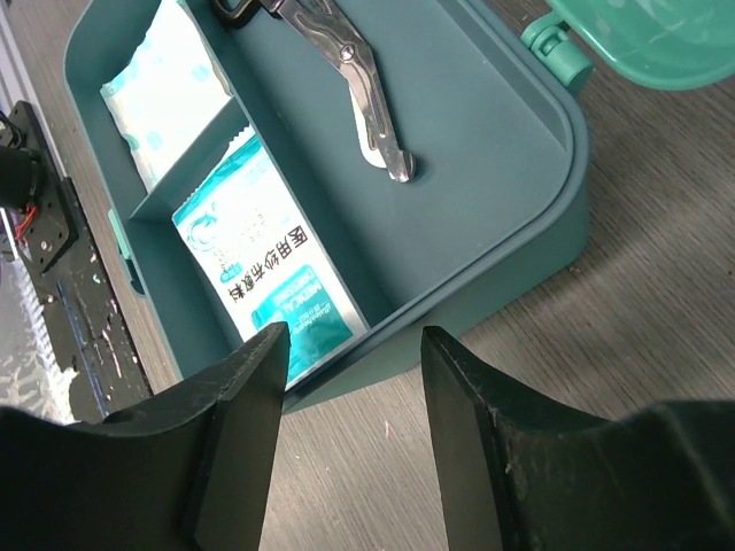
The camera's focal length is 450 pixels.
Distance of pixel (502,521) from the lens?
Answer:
~7.0cm
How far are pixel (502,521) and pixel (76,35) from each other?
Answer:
~26.3cm
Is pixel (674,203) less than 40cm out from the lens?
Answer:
Yep
